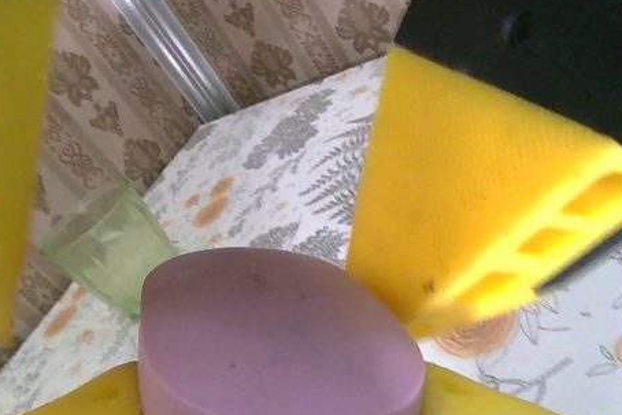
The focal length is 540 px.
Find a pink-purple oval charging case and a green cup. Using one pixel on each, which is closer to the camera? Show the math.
Pink-purple oval charging case: at (281, 377), depth ≈ 6.5 cm
Green cup: at (110, 241), depth ≈ 37.8 cm
Comparison: 6.5 < 37.8
Closer: pink-purple oval charging case
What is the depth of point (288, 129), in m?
0.557
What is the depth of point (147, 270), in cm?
39.8
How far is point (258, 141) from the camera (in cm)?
57.9
